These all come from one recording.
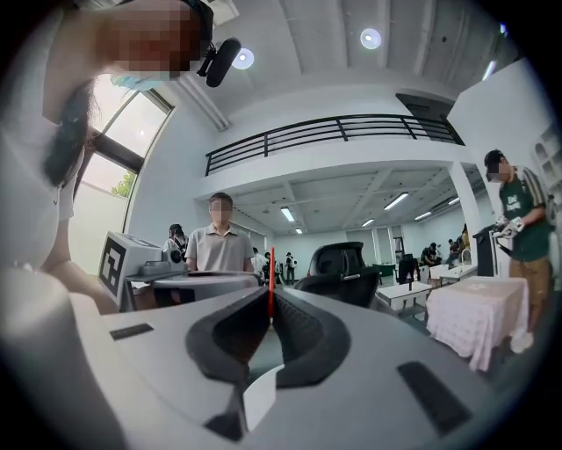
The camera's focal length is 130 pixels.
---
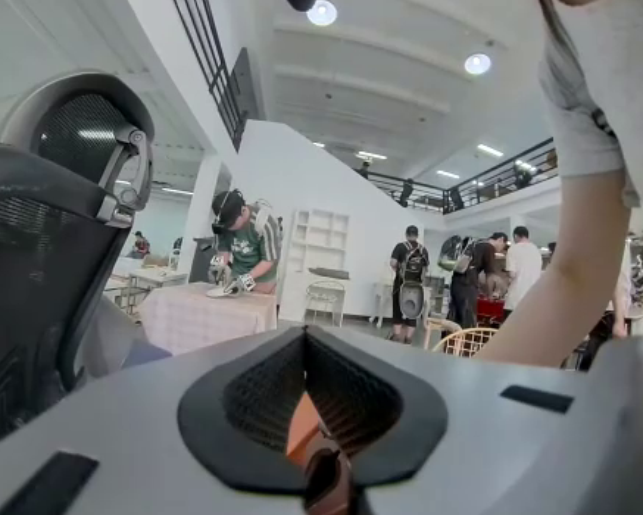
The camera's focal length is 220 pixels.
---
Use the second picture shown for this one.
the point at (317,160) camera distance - 3.7 metres
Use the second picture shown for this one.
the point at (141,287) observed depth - 2.0 metres
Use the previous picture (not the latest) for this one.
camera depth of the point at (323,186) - 2.7 metres
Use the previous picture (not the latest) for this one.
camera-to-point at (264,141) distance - 2.4 metres
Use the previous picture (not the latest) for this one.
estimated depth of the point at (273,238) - 4.8 metres
